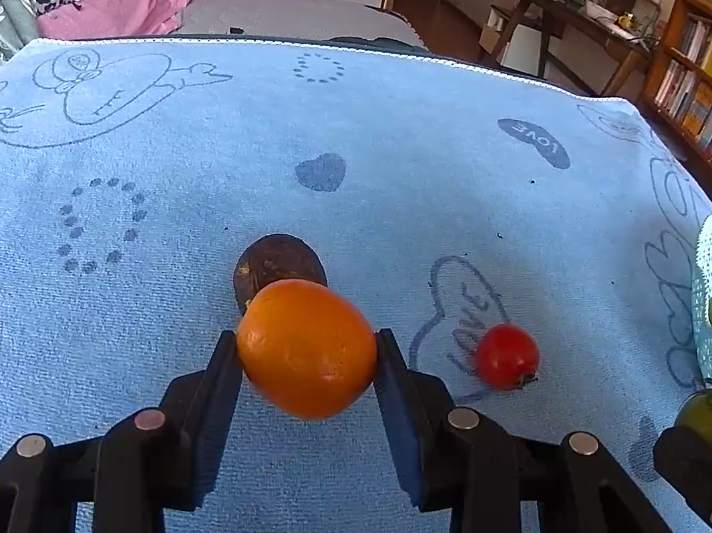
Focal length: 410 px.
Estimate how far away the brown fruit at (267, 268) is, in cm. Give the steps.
Physical span ~ 3.6 cm
Edges: (232, 280), (316, 254)
Span in the image = sqrt((316 - 232)**2 + (280 - 254)**2) = 88 px
Distance = focal length * physical span / span in the image = 410 * 3.6 / 88 = 16.8 cm
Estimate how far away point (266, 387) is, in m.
0.10
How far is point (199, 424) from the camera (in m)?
0.08
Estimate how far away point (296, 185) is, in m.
0.24
